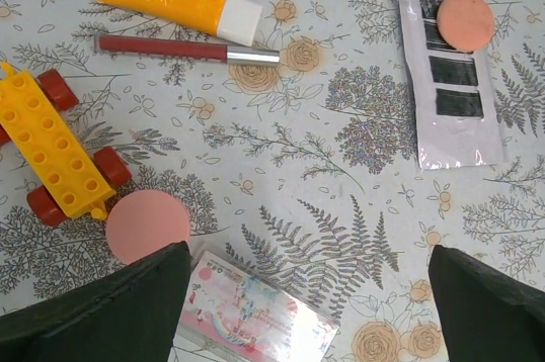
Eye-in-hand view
In the camera's image, would moving the yellow toy car at (51,152) straight to the right head it toward the coral-pink disc at (148,225)?
Answer: Yes.
If I want a cropped picture showing the yellow toy car at (51,152) without the coral-pink disc at (148,225), should I cut from the right or left side?
Answer: Right.
Which side edge of the image is the red pencil at (187,49) not close to, left or right?
Answer: Right.
